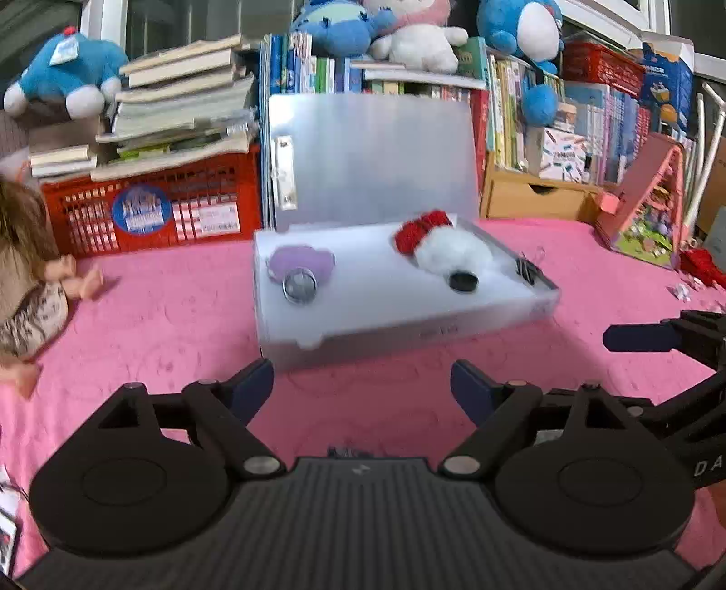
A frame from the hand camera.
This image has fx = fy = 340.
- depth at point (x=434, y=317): 10.7 inches
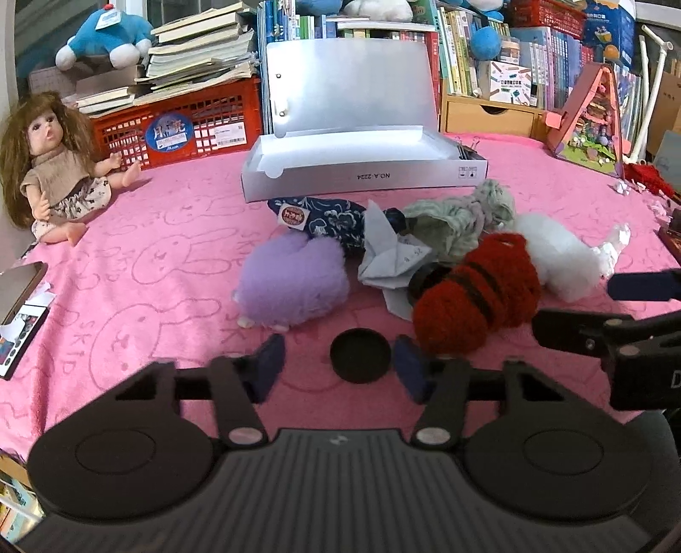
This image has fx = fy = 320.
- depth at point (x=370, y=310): 8.0 inches
